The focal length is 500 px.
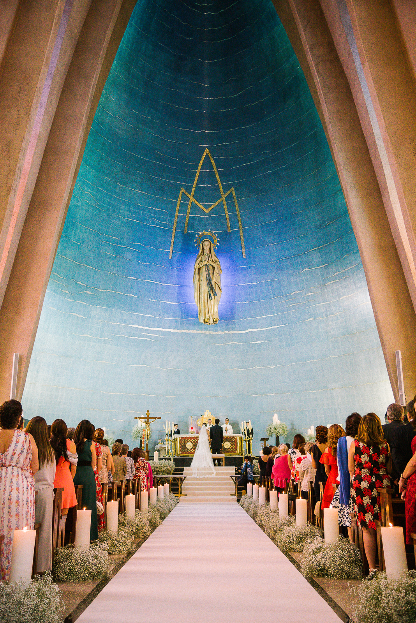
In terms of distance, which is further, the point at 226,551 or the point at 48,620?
the point at 226,551

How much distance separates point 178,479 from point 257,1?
14771 millimetres

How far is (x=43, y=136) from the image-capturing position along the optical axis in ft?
31.6

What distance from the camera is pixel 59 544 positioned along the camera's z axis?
4.43m

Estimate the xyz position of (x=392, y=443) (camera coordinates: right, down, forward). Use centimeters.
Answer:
(138, 99, 378)

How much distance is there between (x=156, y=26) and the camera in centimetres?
1636

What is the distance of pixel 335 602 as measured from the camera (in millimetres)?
3316

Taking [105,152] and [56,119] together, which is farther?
[105,152]

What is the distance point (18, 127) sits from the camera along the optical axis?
6852 millimetres

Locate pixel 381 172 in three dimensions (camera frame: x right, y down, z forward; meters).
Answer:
(3.29, -2.63, 9.55)

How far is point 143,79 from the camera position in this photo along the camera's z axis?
16.3 m

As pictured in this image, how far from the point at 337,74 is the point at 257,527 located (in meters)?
9.27

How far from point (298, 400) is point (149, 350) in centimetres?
525

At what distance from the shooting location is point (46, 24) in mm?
7414

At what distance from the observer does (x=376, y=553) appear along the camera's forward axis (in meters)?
3.86

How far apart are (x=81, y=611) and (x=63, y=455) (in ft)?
4.86

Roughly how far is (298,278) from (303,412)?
13.8 feet

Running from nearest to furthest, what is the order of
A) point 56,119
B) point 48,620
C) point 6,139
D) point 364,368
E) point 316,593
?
point 48,620 < point 316,593 < point 6,139 < point 56,119 < point 364,368

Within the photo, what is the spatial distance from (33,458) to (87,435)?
133 centimetres

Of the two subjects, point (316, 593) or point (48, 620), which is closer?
point (48, 620)

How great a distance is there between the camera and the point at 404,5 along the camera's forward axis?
6.90 metres

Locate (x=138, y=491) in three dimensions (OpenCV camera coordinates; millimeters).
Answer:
(-1101, 2847, 7984)

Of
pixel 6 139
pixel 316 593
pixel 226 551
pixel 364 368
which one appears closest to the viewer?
pixel 316 593
